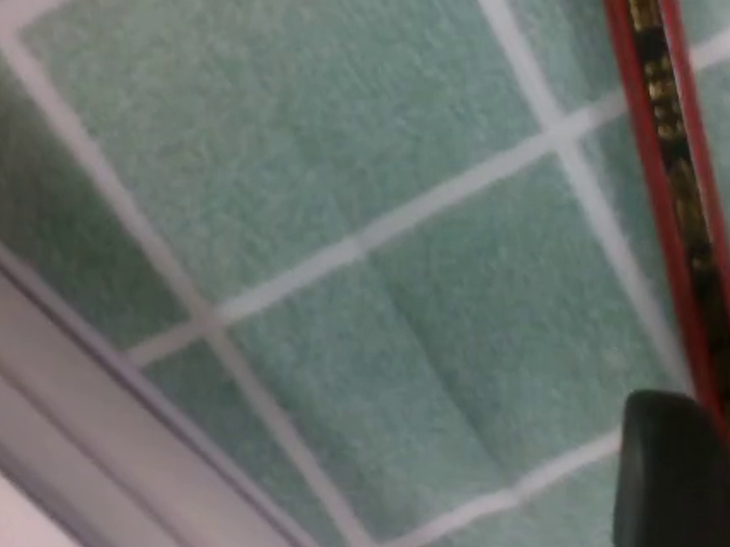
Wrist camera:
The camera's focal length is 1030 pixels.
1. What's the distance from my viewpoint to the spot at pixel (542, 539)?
13.1 cm.
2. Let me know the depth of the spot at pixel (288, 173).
11.6 cm.
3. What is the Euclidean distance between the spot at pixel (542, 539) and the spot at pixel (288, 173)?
5.6 cm.
